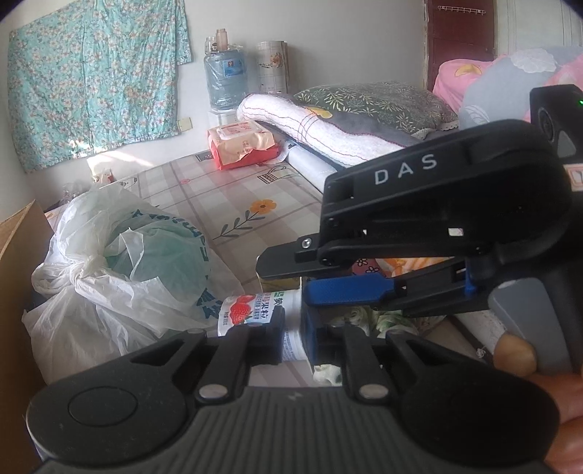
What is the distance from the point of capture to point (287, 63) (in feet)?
5.179

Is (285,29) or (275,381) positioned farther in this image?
(285,29)

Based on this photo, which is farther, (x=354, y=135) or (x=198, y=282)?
(x=354, y=135)

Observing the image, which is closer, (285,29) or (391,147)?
(391,147)

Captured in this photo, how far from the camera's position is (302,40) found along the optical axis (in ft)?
5.144

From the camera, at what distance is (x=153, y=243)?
0.191 metres

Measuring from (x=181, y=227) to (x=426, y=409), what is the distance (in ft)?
0.750

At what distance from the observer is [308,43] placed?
1.601 metres

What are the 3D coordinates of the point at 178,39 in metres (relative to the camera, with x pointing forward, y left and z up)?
(1.243, 0.747, 1.359)

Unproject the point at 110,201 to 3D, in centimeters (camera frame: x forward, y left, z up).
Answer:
(21.2, 17.4, 4.7)

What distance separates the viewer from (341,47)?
1712 mm

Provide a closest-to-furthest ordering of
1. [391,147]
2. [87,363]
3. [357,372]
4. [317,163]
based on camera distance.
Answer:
1. [357,372]
2. [87,363]
3. [391,147]
4. [317,163]

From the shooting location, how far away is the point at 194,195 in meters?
0.425

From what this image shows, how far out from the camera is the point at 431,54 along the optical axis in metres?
1.965

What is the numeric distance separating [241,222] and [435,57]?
9.497 feet

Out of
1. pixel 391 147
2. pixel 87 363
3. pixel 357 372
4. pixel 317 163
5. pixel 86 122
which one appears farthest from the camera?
pixel 86 122

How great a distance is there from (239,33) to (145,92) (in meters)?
0.731

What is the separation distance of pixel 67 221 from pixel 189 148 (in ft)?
5.869

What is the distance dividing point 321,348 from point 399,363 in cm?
3.1

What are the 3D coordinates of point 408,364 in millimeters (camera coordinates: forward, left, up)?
(70, -33, -33)

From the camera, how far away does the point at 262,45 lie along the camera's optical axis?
55.55 inches

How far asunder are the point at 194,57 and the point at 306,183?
5.392 feet

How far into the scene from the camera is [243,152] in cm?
46.4
